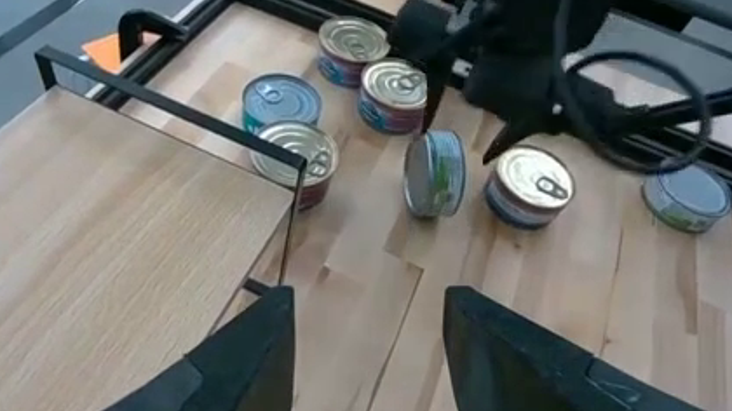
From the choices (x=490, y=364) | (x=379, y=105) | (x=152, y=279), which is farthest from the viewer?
(x=379, y=105)

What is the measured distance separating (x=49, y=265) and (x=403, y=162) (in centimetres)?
39.5

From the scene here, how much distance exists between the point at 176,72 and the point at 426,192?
32.3 cm

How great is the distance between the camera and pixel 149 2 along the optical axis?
2071mm

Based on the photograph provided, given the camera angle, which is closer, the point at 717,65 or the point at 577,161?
the point at 577,161

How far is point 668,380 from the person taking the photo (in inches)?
20.73

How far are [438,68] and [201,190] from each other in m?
0.215

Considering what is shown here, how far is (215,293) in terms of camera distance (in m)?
0.318

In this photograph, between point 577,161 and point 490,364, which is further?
point 577,161

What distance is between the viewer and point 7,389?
0.260 m

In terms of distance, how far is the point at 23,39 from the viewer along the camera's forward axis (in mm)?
1813

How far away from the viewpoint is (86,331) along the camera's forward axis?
28.7 cm

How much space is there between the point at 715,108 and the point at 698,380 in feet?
0.961

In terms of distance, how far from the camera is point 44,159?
0.347 metres

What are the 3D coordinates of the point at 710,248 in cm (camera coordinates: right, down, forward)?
(37.4, 4.7, 64.4)

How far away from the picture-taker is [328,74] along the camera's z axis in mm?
676

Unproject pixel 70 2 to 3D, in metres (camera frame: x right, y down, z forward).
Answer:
(-1.081, -0.743, 1.976)
